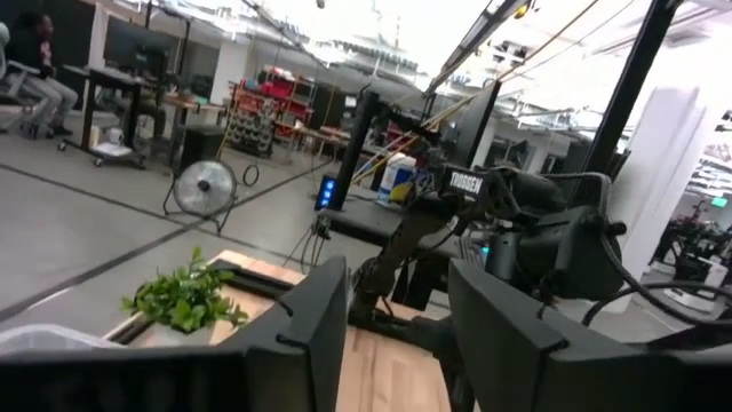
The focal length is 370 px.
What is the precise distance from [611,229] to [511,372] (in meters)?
0.280

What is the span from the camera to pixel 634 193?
315.1 centimetres

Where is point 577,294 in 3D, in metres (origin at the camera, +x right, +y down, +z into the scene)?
(0.173, 0.072, 0.305)

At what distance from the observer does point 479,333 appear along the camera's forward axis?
8.3 centimetres

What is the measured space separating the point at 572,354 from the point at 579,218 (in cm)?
29.7

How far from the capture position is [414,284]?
107.0 centimetres

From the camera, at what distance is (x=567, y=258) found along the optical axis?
1.007 ft

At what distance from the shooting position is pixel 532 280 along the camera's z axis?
0.344 metres

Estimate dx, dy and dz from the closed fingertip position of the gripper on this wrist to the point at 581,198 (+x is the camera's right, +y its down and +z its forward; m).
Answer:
(0.197, -0.028, 0.248)

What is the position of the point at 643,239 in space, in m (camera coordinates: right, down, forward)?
(2.354, 0.271, 3.142)

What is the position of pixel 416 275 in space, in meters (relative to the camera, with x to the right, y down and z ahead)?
(0.138, 0.193, 1.068)

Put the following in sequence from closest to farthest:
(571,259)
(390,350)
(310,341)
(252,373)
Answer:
(252,373) < (310,341) < (571,259) < (390,350)

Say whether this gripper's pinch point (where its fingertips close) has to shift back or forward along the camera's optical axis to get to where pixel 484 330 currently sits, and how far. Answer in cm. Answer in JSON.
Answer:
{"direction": "back", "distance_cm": 2.9}

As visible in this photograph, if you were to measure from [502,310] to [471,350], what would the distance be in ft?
0.068

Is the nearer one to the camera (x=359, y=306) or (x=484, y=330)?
(x=484, y=330)

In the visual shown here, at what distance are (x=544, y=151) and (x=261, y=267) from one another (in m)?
3.840

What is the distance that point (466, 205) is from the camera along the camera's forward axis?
0.592 meters

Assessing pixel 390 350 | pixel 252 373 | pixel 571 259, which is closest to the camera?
pixel 252 373

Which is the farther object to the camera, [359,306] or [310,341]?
[359,306]

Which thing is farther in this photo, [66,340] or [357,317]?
[357,317]

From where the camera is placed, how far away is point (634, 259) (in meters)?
3.191

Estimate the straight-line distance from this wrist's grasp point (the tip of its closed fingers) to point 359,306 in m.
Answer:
0.713

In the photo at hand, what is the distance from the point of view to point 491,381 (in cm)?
7.8

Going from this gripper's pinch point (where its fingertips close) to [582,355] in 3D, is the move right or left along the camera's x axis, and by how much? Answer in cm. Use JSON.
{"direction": "right", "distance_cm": 2.3}

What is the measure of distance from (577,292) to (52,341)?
1.662ft

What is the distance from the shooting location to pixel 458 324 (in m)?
0.095
